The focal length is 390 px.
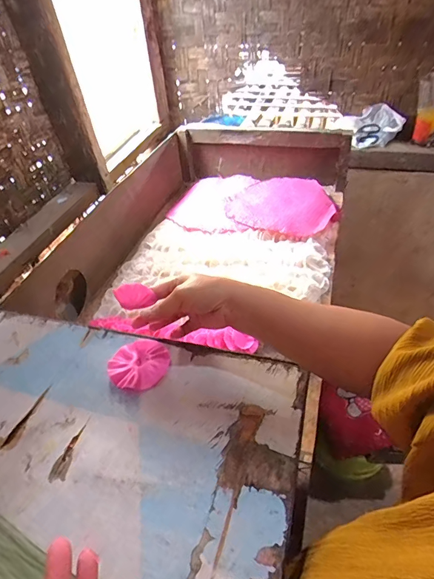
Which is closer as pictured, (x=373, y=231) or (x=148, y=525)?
(x=148, y=525)

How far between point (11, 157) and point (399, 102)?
106.3 cm

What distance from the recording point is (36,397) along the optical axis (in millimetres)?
461

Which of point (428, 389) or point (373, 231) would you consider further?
point (373, 231)

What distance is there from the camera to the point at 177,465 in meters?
0.39

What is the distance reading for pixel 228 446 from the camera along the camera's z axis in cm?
40.1

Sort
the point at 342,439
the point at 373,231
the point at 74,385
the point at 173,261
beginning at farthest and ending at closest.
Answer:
the point at 373,231
the point at 342,439
the point at 173,261
the point at 74,385

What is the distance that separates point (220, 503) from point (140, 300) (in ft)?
0.77

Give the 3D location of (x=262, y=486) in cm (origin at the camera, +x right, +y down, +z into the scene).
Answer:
(4.2, 18.4, 36.9)

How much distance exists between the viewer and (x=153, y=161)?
1.28 m

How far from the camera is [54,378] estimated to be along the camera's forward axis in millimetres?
483

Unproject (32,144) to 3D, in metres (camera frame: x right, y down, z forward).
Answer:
(-0.447, -0.351, 0.954)

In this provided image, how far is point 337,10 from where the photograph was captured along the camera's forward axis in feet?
3.58

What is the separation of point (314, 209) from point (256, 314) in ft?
2.54

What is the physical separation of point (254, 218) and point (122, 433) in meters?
0.77

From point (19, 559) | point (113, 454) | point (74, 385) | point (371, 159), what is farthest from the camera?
point (371, 159)

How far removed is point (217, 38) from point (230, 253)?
73.2cm

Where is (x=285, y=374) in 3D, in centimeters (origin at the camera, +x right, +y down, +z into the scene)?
(8.0, 9.9, 46.0)

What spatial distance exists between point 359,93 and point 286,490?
1.20m

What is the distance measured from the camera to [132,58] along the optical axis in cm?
138.4

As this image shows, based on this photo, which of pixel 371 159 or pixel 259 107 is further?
pixel 259 107

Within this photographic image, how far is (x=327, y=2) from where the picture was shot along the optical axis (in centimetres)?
109.4

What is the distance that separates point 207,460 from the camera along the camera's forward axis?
39.3 centimetres
